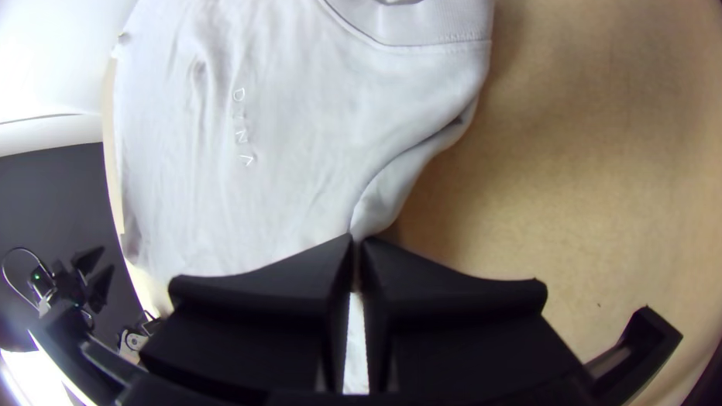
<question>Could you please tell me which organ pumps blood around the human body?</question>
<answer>The heart</answer>
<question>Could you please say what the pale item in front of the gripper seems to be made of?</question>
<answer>Soft fabric</answer>
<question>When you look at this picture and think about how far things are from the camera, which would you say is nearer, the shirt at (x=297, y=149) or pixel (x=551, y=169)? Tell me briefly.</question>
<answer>Pixel (x=551, y=169) sits closer.</answer>
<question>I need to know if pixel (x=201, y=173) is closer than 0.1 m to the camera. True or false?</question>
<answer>False</answer>
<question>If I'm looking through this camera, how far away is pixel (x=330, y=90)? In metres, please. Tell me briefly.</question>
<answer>It's about 0.133 m away.</answer>
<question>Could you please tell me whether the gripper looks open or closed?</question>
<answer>It looks closed, or nearly so.</answer>
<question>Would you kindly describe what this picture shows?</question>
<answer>A dark gripper is at the edge of a pale garment with small raised letters on it, spread on a tan surface, with some dark equipment and a cable off to the left.</answer>
